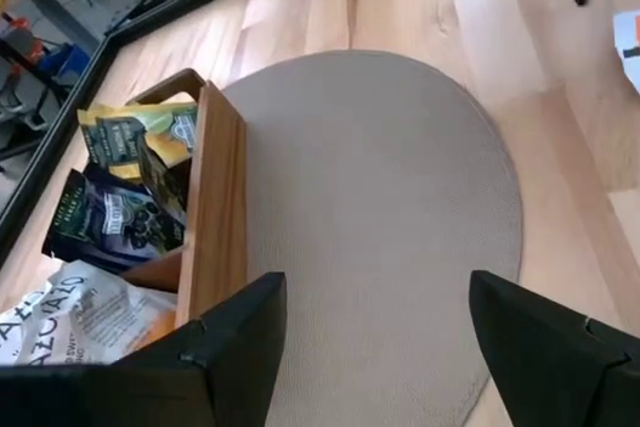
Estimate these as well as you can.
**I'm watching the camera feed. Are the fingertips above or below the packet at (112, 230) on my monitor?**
Below.

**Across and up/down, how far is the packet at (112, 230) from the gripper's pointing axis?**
14.8 centimeters to the left; 2.8 centimeters down.

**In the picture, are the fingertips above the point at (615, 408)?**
Yes.

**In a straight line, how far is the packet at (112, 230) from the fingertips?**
19.2 centimeters.

